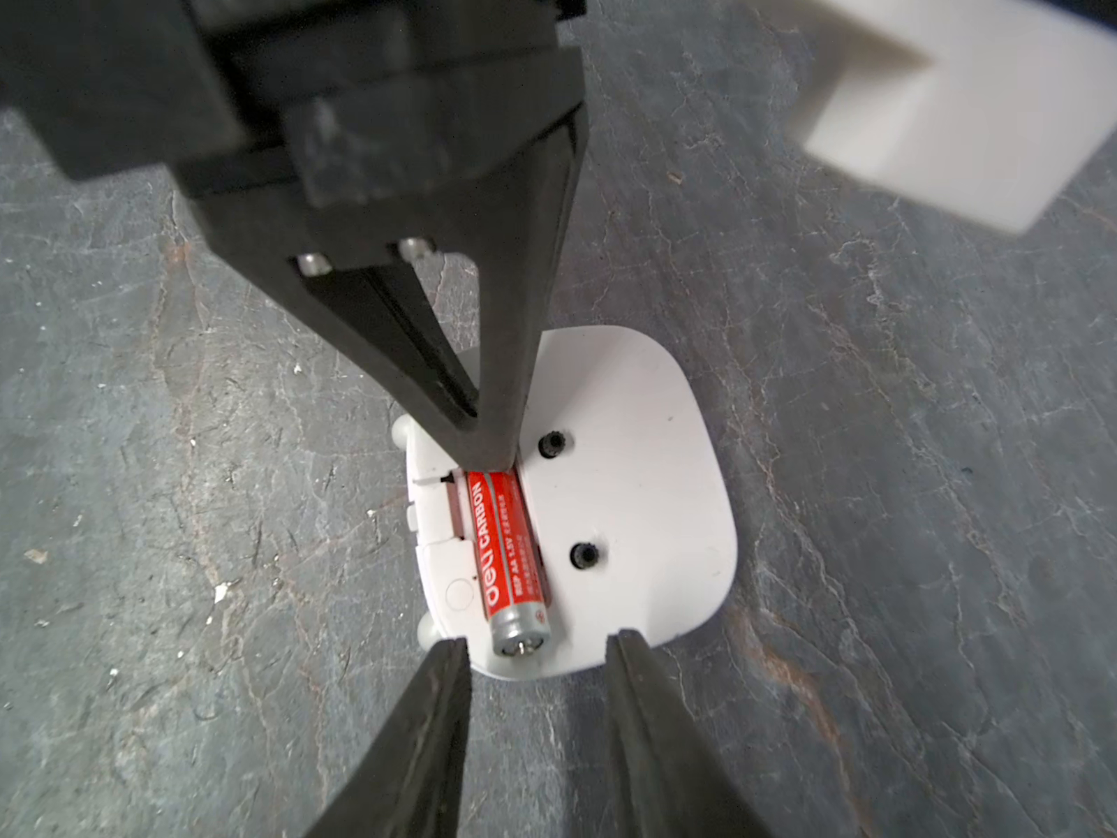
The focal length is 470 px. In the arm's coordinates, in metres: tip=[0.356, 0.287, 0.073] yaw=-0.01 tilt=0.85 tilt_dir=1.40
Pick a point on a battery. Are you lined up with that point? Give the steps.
Battery: pixel (508, 556)
Where the gripper would land if it went straight down: (522, 659)
Offset right in the image ≈ -0.004 m
Offset up in the image ≈ 0.023 m
Image right, in the arm's axes = (cos(yaw), sin(yaw)) = (cos(-0.01), sin(-0.01)) = (1.000, -0.010)
Image up, in the arm's axes = (-sin(yaw), cos(yaw)) = (0.010, 1.000)
Move = offset right · image right + offset up · image up = -0.004 · (1.000, -0.010) + 0.023 · (0.010, 1.000) = (-0.004, 0.023) m
New position = tip + move = (0.356, 0.287) + (-0.004, 0.023) = (0.352, 0.310) m
Length of the move = √((-0.004)² + 0.023²) = 0.023 m
Lined up (within 0.02 m)? 0.023 ≥ 0.02, so no
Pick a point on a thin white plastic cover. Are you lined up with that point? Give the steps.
Thin white plastic cover: pixel (634, 496)
Where the gripper would land if it went straight down: (522, 659)
Offset right in the image ≈ 0.035 m
Offset up in the image ≈ 0.041 m
Image right, in the arm's axes = (cos(yaw), sin(yaw)) = (cos(-0.01), sin(-0.01)) = (1.000, -0.010)
Image up, in the arm's axes = (-sin(yaw), cos(yaw)) = (0.010, 1.000)
Move = offset right · image right + offset up · image up = 0.035 · (1.000, -0.010) + 0.041 · (0.010, 1.000) = (0.035, 0.041) m
New position = tip + move = (0.356, 0.287) + (0.035, 0.041) = (0.391, 0.328) m
Length of the move = √(0.035² + 0.041²) = 0.054 m
Lined up (within 0.02 m)? 0.054 ≥ 0.02, so no
